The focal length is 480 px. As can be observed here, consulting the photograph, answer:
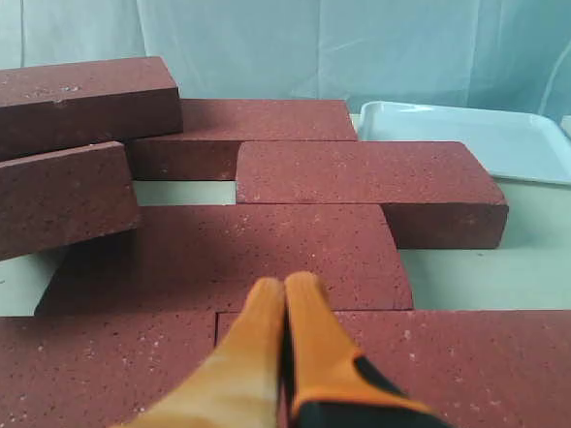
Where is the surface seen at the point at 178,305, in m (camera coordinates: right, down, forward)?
(-0.067, 0.057, 0.306)

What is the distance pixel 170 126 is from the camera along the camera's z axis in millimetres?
493

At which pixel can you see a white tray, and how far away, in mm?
(476,138), 622 mm

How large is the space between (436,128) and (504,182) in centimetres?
14.7

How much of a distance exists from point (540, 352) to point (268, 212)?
20.9 cm

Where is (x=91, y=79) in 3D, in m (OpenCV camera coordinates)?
(-0.197, -0.137, 0.484)

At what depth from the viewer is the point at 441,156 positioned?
18.63 inches

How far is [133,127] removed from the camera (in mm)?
484

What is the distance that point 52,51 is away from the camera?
2.099 feet

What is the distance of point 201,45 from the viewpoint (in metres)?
0.648

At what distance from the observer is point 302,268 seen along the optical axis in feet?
1.096

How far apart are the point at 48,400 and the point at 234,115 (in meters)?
0.369

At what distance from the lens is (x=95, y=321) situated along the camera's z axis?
0.948 feet

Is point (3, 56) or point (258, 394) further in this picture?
point (3, 56)

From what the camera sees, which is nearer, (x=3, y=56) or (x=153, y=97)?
(x=153, y=97)

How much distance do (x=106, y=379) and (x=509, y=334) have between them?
22.6 cm

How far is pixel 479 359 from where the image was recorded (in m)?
0.269

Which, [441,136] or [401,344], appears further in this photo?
[441,136]
